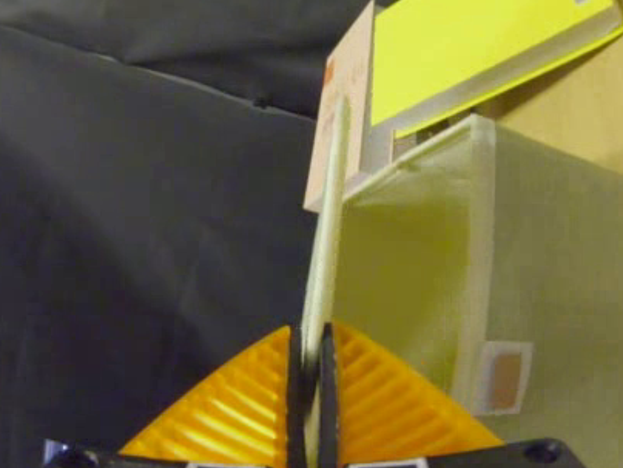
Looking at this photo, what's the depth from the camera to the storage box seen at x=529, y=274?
The storage box seen at x=529, y=274 sits about 21.8 cm away.
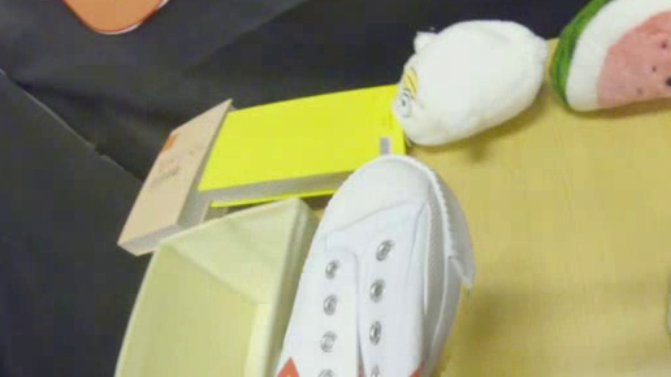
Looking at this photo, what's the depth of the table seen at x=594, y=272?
The table seen at x=594, y=272 sits about 29.1 cm away.
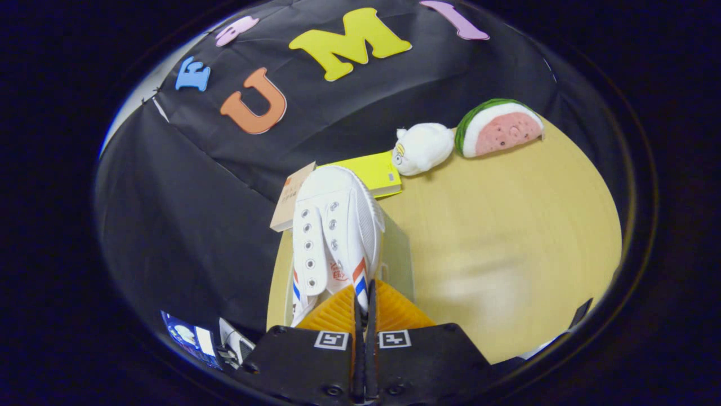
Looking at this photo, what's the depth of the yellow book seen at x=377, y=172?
The yellow book seen at x=377, y=172 sits about 52.3 cm away.
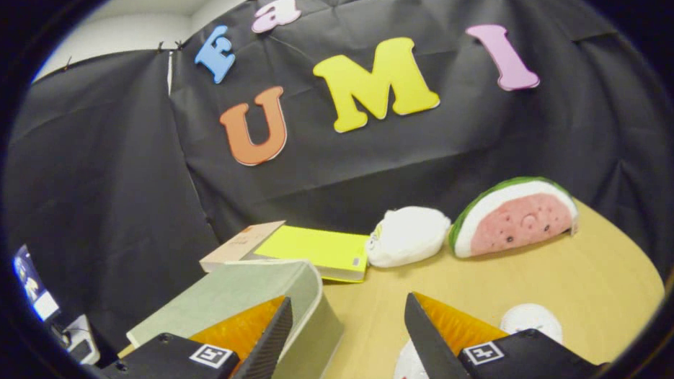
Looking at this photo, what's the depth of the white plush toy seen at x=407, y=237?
The white plush toy seen at x=407, y=237 sits about 43.1 cm away.
